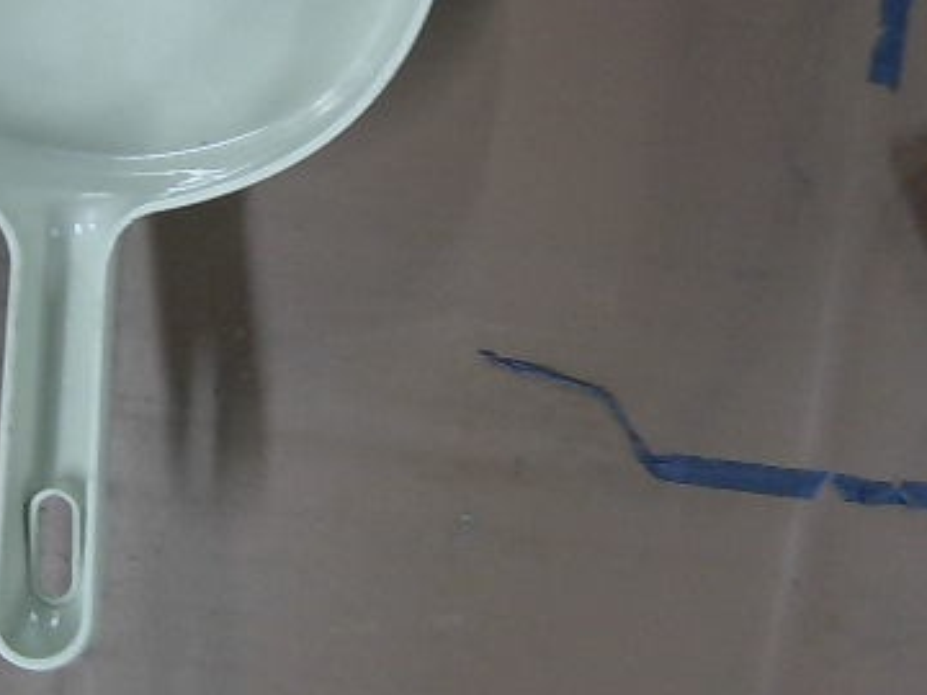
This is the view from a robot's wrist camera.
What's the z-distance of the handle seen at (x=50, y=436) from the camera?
The distance between the lens and the handle seen at (x=50, y=436) is 34.1 cm.
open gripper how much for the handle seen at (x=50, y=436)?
The breadth of the handle seen at (x=50, y=436) is about 2.8 cm.
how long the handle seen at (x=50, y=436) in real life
Lengthwise, the handle seen at (x=50, y=436) comes in at around 12.8 cm.
